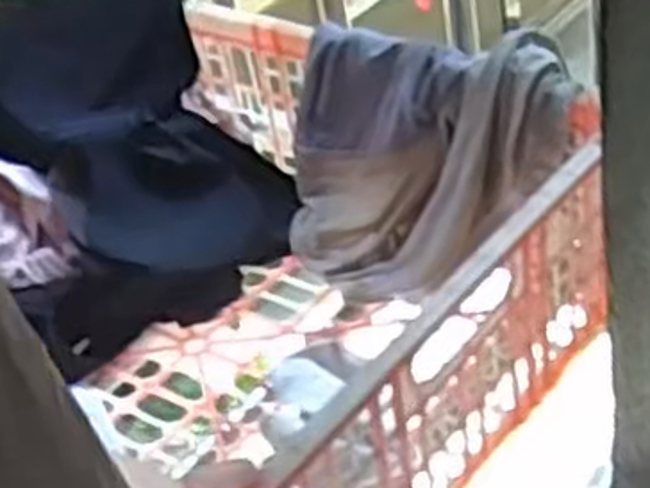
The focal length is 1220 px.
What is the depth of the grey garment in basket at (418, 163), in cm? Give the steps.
Edge pixels: (294, 149), (576, 149)
Real size ≈ 17.8 cm
Size in pixels = 576 − 294 = 282 px
Depth = focal length × real size ÷ size in pixels = 1220 × 17.8 ÷ 282 = 77.0 cm
